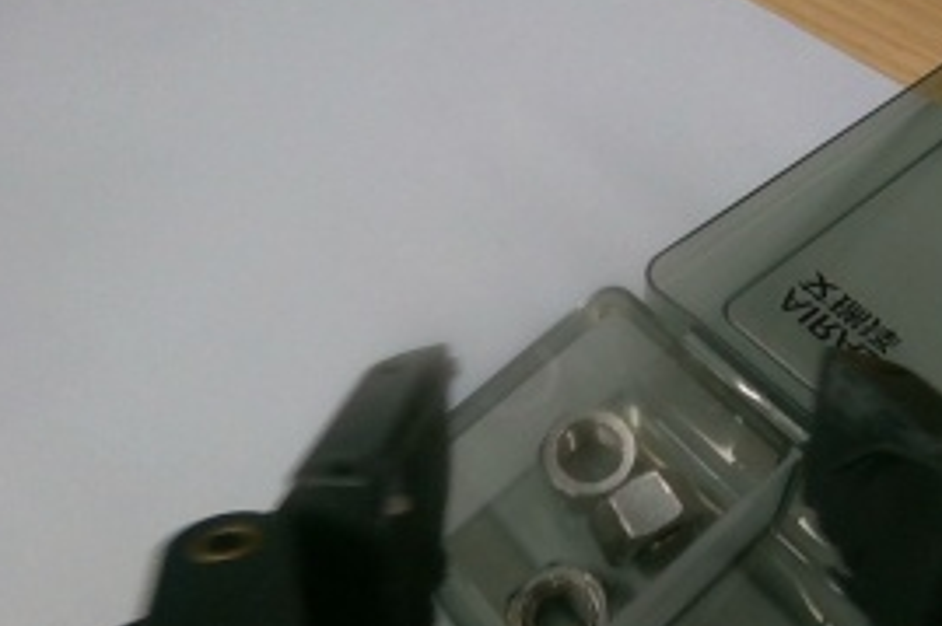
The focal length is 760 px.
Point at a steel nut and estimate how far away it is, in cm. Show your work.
Position in the image: (635, 519)
Edges: (596, 537), (676, 494)
Apparent size = √((676 − 596)² + (537 − 494)²) = 91 px
Actual size ≈ 2.0 cm
Distance = focal length × actual size / apparent size = 760 × 2.0 / 91 = 16.7 cm
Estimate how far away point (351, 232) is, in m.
0.22
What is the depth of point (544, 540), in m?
0.17
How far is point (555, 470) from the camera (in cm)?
16.9
